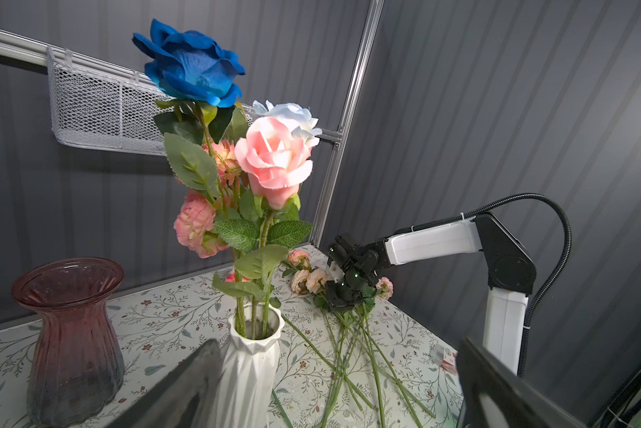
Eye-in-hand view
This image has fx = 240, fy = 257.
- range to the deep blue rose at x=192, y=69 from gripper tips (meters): 0.212
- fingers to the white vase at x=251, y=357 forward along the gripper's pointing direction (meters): 0.130
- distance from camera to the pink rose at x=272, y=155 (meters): 0.166
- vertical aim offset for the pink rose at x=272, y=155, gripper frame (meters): up: 0.048
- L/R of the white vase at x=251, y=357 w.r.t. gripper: left
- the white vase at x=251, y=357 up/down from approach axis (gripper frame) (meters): down: 0.192
